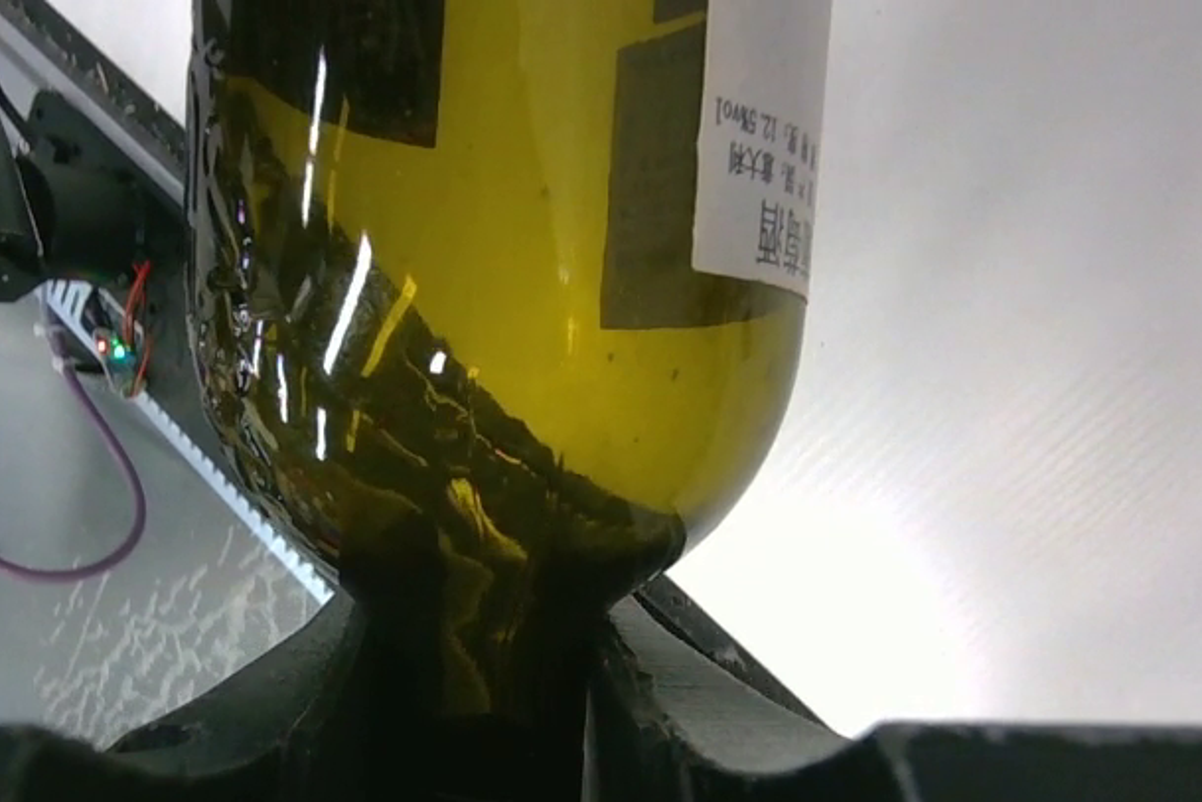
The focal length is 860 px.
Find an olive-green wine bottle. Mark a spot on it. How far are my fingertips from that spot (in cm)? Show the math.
Where the fingertips would meet: pixel (484, 573), depth ≈ 15.0 cm
Olive-green wine bottle: pixel (494, 386), depth ≈ 8.6 cm
Forward = object depth − fingertip depth = 8.6 − 15.0 = -6.4 cm
Right of the fingertips ≈ 0.2 cm
Down from the fingertips ≈ -2.6 cm
Straight-line distance = √(forward² + right² + down²) = √((-6.4)² + 0.2² + (-2.6)²) = 6.9 cm
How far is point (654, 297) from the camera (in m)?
0.09
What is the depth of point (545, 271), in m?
0.08
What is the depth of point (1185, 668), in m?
0.28
